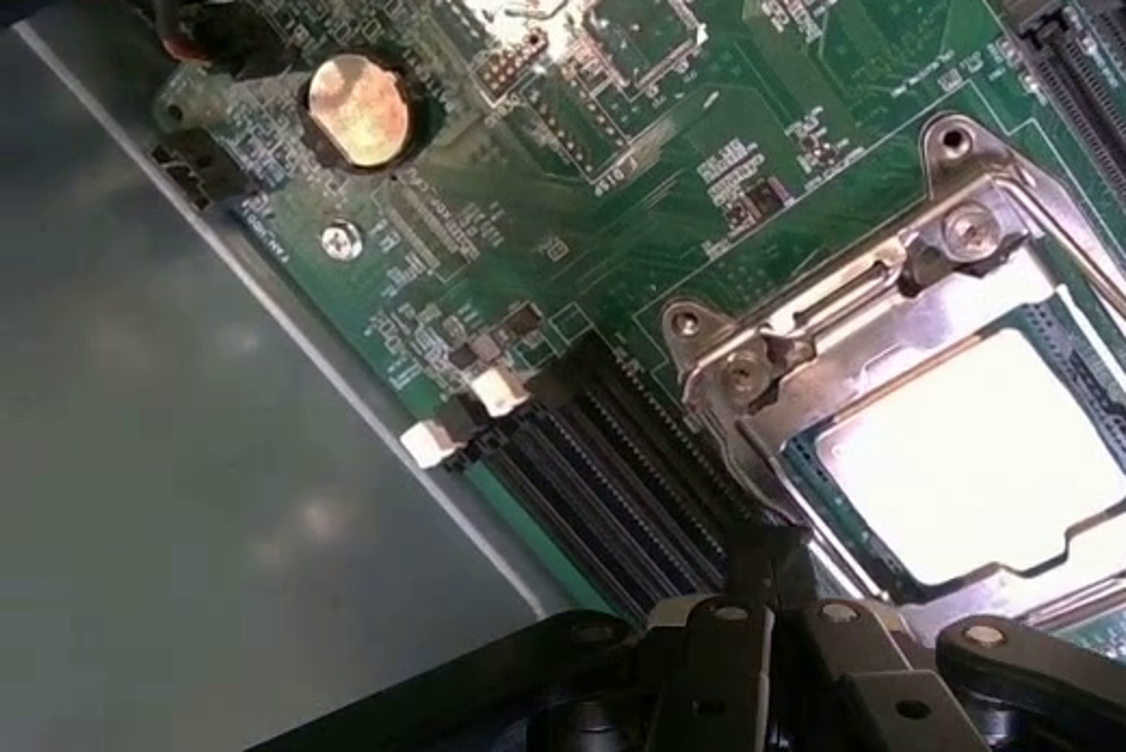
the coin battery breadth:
2.1 centimeters
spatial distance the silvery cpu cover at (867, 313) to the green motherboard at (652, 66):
5.4 centimeters
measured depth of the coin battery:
15.0 centimeters
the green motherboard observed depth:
14.1 centimeters
